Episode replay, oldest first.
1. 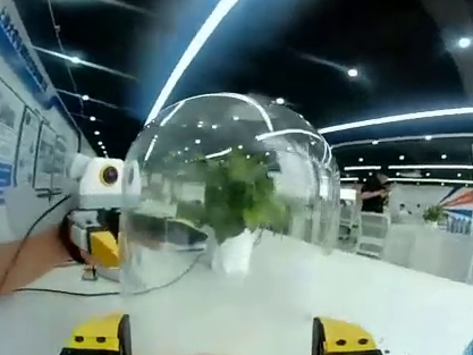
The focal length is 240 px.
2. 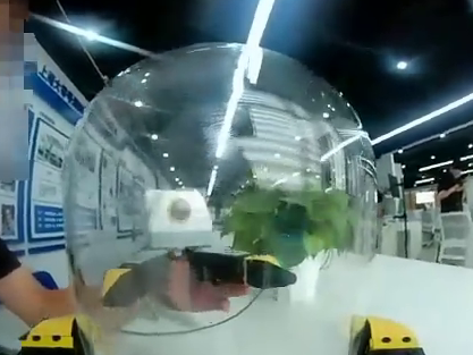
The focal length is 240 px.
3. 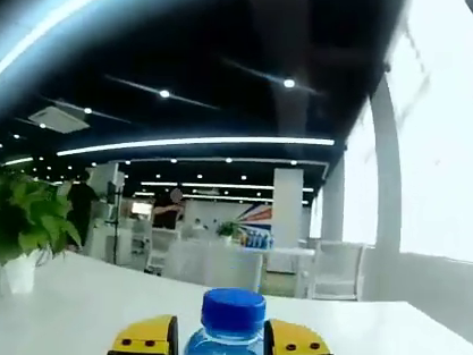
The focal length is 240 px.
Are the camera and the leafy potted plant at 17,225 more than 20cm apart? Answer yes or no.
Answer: yes
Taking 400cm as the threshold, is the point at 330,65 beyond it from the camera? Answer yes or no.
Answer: no
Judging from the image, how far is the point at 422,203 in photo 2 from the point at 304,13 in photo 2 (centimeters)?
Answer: 420cm
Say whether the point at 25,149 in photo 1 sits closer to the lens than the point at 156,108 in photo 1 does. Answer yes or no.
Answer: yes
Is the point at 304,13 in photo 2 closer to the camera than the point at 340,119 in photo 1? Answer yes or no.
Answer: yes
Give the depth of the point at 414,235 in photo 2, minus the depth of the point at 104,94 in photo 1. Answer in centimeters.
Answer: -67cm
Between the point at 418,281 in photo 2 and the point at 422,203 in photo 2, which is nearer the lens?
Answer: the point at 418,281 in photo 2
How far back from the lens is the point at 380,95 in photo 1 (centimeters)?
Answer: 297cm
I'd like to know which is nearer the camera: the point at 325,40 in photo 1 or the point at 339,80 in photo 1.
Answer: the point at 325,40 in photo 1
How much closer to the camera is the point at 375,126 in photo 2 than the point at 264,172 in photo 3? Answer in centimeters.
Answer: 142cm
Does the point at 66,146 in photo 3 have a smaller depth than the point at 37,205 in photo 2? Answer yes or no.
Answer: no
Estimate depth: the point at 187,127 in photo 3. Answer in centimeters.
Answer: 386cm
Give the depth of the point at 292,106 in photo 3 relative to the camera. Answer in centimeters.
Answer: 323cm
